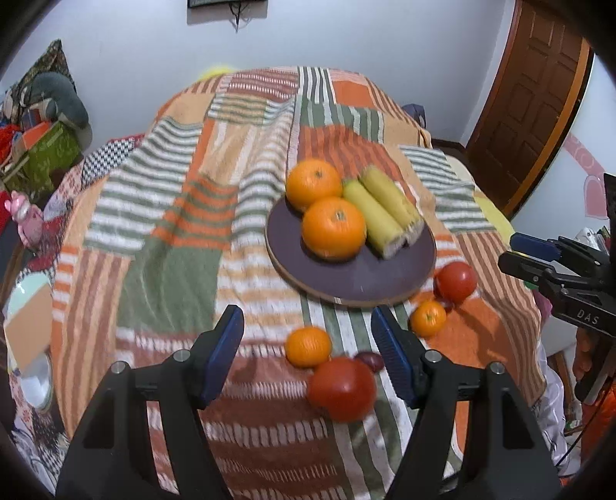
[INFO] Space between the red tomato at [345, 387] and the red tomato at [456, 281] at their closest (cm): 12.3
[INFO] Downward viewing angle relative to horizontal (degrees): 53
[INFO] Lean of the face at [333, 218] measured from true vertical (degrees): 76
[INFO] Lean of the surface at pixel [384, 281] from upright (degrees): 70
